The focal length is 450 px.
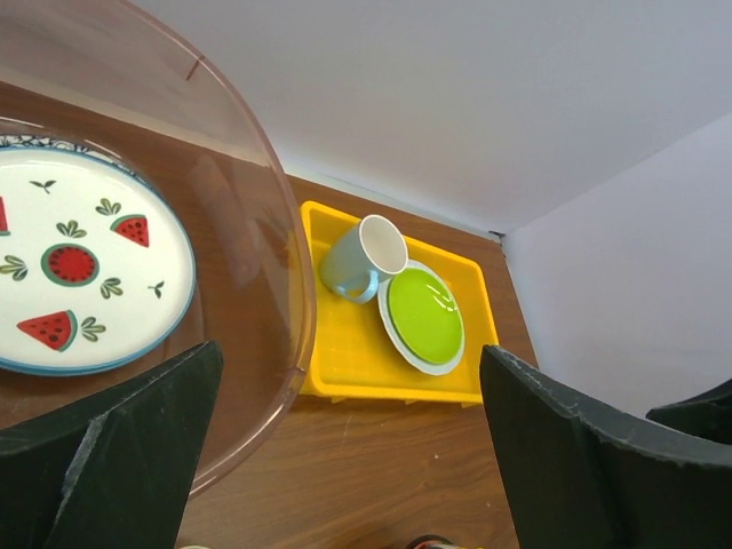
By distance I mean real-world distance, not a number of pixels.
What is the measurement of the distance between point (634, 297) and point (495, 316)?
0.876ft

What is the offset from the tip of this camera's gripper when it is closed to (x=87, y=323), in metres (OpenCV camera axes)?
(-0.224, 0.012, 0.211)

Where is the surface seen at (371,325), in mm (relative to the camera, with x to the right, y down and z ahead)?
(-3, 67, 637)

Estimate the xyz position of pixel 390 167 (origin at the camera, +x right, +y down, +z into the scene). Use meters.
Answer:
(0.029, -0.186, 0.749)

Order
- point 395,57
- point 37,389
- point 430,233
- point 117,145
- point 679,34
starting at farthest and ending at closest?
point 430,233
point 679,34
point 395,57
point 117,145
point 37,389

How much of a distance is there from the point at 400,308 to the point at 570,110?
41.6 centimetres

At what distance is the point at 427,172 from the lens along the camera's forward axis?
78.3cm

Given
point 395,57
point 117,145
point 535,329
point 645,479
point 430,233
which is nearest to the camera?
point 645,479

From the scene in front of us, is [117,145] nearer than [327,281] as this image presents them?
Yes

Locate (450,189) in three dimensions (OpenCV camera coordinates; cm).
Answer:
(14.6, -16.9, 84.9)

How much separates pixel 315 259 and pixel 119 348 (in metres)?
0.291

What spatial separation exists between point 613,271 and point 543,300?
0.158 m

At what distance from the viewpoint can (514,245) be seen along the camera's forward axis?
1067mm

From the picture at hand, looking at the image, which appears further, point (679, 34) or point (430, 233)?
point (430, 233)

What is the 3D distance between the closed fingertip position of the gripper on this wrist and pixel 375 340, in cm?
48.7

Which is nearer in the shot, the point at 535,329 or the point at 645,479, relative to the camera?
the point at 645,479

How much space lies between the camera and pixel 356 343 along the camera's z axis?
1.983ft

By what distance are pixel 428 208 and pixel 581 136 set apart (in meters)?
0.299

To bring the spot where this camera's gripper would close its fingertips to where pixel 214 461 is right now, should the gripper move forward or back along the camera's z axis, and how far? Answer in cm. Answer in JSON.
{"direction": "forward", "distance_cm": 12.9}

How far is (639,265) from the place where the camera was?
85.7 centimetres

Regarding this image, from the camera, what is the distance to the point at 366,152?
703mm

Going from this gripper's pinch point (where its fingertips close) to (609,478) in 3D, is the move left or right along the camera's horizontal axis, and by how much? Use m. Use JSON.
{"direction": "right", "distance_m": 0.045}

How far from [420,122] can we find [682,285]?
0.565 metres

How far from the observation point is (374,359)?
2.013 ft

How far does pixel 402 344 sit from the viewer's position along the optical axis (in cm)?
60.9

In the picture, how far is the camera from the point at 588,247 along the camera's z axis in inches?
36.81

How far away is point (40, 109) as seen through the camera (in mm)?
449
